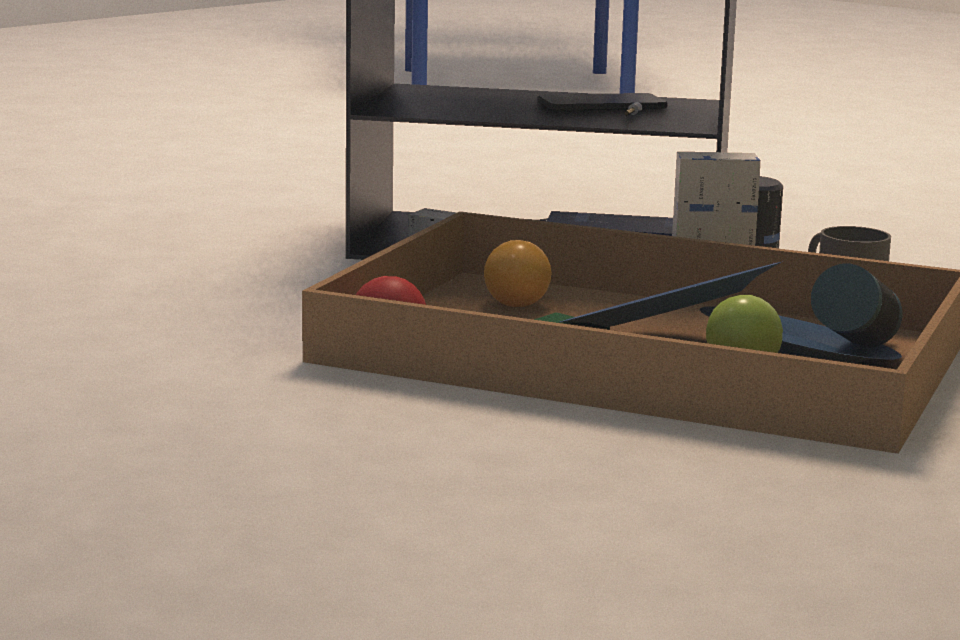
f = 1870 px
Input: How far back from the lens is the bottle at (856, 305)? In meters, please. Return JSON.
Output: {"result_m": 1.84}
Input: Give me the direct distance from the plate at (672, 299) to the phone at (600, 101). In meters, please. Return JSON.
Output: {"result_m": 0.58}
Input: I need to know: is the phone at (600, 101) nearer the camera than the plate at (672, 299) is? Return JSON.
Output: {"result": false}
